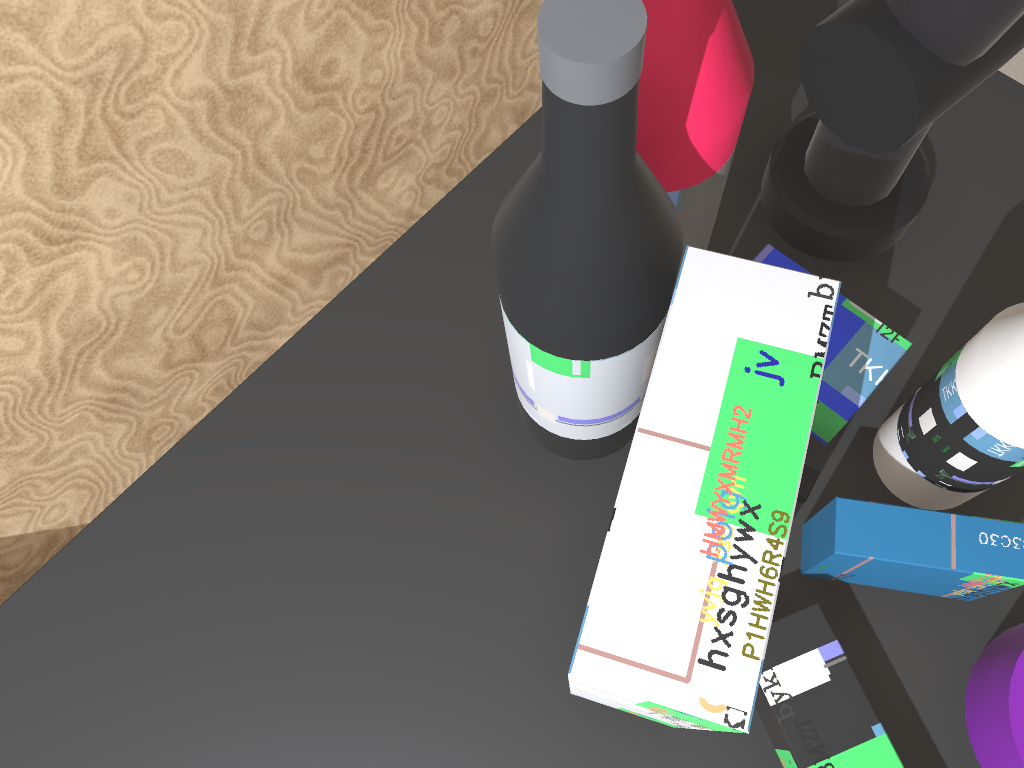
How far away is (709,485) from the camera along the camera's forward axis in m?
0.280

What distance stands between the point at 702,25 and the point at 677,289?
10.3cm

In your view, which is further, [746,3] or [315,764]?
[746,3]

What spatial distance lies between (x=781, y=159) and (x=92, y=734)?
1.675 feet

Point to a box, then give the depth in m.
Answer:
(708,497), 0.279 m

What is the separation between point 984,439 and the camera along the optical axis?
0.382 m

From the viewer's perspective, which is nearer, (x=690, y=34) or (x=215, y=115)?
(x=690, y=34)

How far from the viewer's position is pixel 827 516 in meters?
0.430

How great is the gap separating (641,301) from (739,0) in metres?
0.393

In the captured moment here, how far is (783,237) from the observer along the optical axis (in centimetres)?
54.0

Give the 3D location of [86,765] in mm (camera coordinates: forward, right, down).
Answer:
(461, -226, 203)

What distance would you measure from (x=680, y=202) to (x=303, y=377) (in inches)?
10.17

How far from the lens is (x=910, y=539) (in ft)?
1.339

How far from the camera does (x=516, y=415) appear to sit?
20.31 inches

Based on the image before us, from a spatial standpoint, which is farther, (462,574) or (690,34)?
(462,574)

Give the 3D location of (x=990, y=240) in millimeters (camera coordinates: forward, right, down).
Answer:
(536, 296, -89)

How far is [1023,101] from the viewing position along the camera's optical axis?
571 mm

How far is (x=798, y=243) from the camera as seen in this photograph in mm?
533
